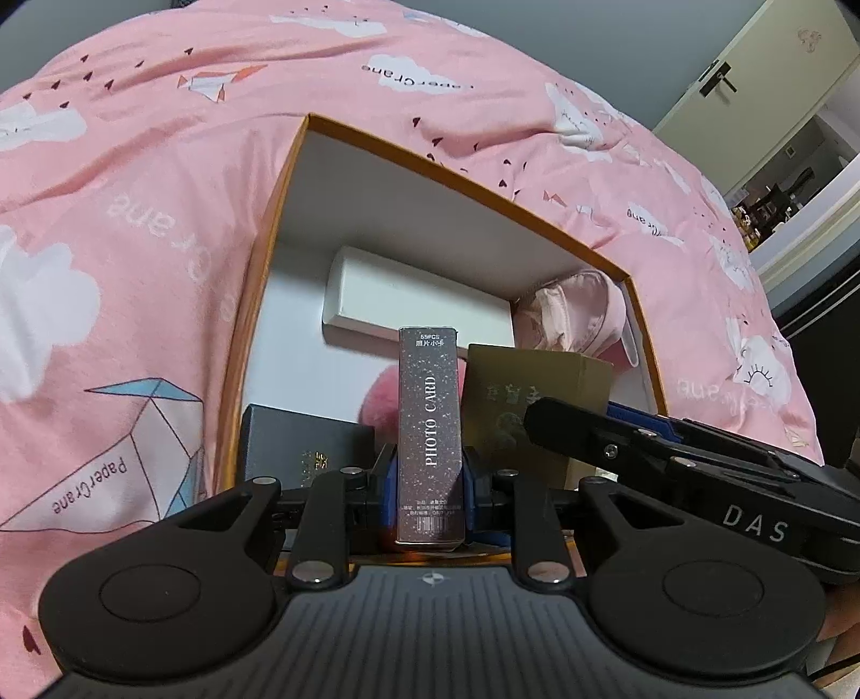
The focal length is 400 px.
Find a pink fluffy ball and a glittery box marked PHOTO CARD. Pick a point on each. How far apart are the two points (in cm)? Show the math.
Pink fluffy ball: pixel (382, 393), depth ≈ 24.2 cm
Glittery box marked PHOTO CARD: pixel (429, 430), depth ≈ 14.0 cm
Difference across the image ≈ 2.9 cm
Depth difference = 24.2 - 14.0 = 10.2 cm
Total distance = √(difference across the image² + depth difference²) = √(2.9² + 10.2²) = 10.6 cm
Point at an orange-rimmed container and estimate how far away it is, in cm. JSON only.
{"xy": [457, 178], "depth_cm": 22.9}
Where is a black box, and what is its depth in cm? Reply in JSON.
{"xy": [301, 441], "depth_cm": 19.9}
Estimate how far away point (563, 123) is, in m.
0.64
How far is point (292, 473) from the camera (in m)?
0.19
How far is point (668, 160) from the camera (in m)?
1.04
